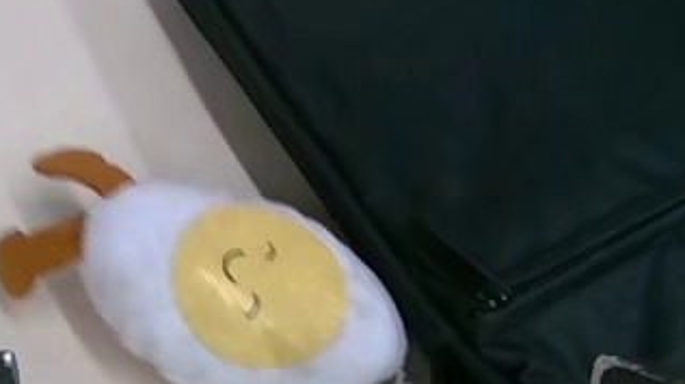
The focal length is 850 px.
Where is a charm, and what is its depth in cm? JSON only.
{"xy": [227, 294], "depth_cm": 22.3}
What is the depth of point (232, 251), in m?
0.228
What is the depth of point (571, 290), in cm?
23.9
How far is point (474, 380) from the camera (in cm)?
23.4
